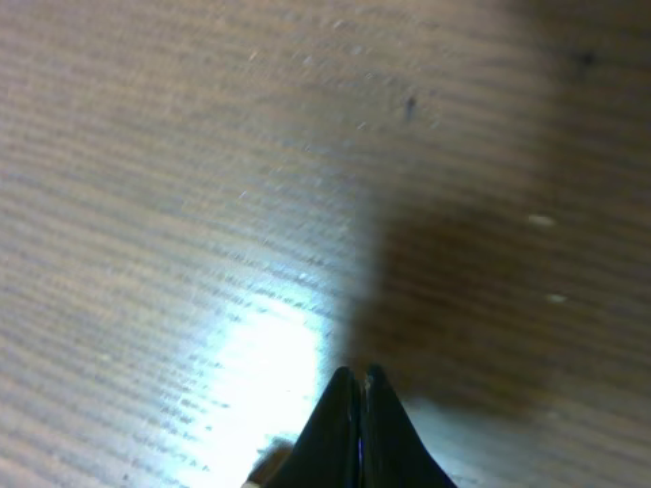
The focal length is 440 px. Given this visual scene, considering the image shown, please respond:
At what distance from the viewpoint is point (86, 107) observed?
119 mm

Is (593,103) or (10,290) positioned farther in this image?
(10,290)

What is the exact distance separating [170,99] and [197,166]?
0.060 feet

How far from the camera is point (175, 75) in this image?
0.112 meters

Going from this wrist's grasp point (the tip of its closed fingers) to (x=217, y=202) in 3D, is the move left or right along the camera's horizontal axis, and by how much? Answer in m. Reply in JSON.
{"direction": "left", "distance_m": 0.032}

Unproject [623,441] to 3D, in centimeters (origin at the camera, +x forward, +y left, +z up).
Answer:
(9.3, -6.6, -4.4)

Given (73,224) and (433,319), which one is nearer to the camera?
(433,319)

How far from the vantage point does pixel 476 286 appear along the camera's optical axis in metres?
0.098

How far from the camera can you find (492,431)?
100 mm

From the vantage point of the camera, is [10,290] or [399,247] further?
[10,290]

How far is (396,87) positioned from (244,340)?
0.236ft

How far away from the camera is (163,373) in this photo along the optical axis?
0.391 ft

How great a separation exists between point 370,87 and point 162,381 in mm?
92

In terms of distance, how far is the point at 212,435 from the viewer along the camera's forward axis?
11.7 cm

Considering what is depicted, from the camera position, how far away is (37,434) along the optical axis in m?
0.130

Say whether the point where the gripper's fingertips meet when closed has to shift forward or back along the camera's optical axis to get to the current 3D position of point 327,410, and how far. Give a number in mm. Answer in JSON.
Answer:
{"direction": "back", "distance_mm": 22}

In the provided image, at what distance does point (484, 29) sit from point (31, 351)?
145mm

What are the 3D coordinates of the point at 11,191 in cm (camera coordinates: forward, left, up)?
(12.6, 8.7, 1.5)

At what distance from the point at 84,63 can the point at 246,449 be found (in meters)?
0.109

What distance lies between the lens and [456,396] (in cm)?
10.1

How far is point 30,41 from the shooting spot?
0.121 metres

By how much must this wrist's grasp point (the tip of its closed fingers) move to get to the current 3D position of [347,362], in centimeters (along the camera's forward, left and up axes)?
(1.2, 0.0, 0.6)

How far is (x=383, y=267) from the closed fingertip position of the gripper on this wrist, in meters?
0.031

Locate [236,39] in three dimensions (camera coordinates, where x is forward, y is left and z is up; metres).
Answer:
(0.108, 0.021, 0.050)

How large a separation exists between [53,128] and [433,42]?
10.1 centimetres
